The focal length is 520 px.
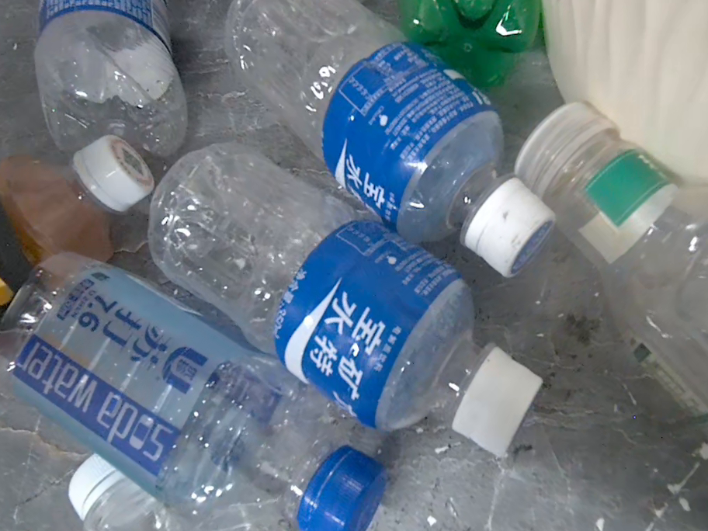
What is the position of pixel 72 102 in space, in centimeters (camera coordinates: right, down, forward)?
(-13.4, -7.6, 29.2)

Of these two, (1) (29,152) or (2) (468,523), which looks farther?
(1) (29,152)

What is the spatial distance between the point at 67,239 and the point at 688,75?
0.258m

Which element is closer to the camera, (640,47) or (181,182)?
(640,47)

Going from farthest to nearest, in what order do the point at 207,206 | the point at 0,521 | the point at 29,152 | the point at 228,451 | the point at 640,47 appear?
the point at 29,152, the point at 0,521, the point at 207,206, the point at 228,451, the point at 640,47

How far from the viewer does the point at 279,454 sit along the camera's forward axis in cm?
19.1

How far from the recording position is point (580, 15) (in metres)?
0.163

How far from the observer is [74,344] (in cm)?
21.7

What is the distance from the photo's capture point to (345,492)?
17.0 cm

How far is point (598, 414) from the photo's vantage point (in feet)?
0.635

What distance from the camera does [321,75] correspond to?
211mm

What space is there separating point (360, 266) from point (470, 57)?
108 millimetres

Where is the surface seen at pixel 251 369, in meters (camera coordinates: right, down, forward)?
(-0.035, 0.035, 0.198)

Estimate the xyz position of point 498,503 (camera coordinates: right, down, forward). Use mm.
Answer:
(58, 89, 199)

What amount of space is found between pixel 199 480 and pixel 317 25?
0.541 feet

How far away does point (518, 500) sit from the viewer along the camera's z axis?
0.197 m

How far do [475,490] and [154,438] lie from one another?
119mm

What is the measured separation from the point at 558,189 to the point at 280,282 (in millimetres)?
105

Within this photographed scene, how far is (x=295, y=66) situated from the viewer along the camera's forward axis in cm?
21.9

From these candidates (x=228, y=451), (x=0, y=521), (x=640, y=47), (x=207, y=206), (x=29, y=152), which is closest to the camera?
(x=640, y=47)

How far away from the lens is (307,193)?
0.213m

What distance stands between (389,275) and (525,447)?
0.090 metres

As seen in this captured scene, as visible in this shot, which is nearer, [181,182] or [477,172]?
[477,172]
